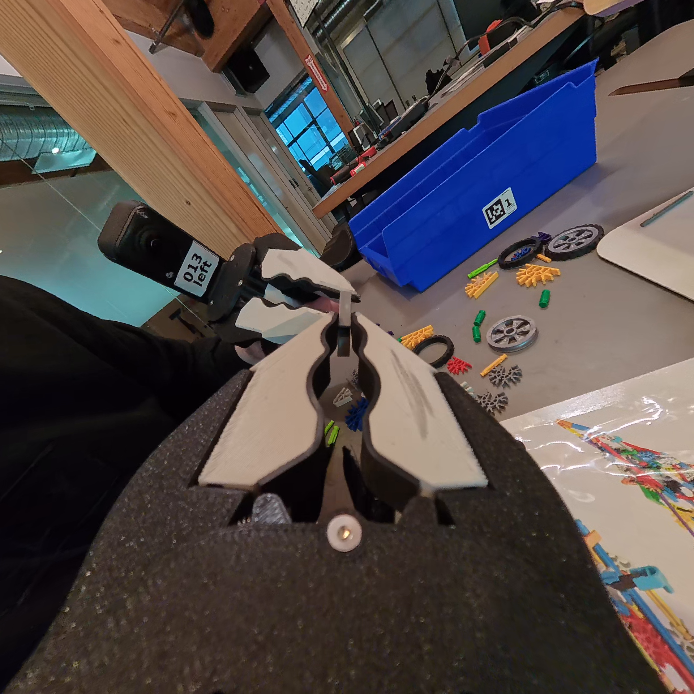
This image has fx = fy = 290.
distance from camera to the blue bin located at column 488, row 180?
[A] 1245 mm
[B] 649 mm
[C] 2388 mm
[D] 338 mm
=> [D]
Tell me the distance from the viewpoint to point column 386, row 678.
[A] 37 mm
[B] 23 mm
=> [A]
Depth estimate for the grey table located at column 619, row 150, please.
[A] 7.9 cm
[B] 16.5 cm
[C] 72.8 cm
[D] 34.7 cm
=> [D]
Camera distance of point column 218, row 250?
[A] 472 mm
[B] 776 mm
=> [B]
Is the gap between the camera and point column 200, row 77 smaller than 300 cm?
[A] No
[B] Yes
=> [A]
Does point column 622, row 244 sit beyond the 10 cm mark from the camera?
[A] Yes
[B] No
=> [A]
